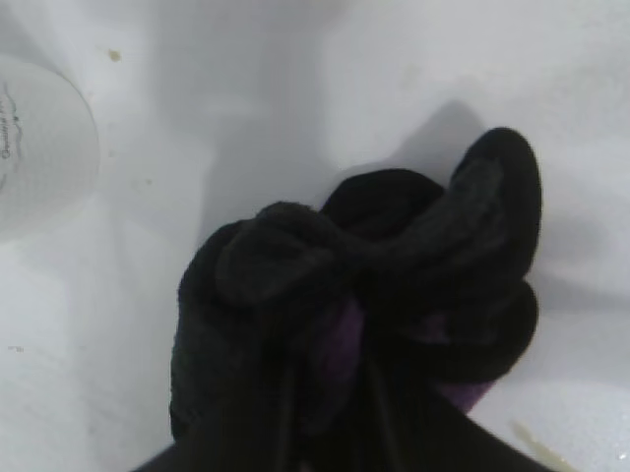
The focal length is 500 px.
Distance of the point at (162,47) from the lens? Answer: Looks like 5.6 in.
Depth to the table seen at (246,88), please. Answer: 5.4 in, roughly.
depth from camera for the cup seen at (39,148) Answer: The camera is 5.3 in from the cup seen at (39,148).
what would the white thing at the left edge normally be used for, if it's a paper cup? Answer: a paper cup is normally used for holding drinks.
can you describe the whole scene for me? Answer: a dark, crumpled piece of soft fabric with some purple showing sits on a white surface. part of a white, rounded object with some dark print on it is visible at the left edge. the surface has a few small yellowish and brownish marks, and soft shadows fall across it.
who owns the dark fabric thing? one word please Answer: unknown
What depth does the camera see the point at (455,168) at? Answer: Close to 4.8 in.
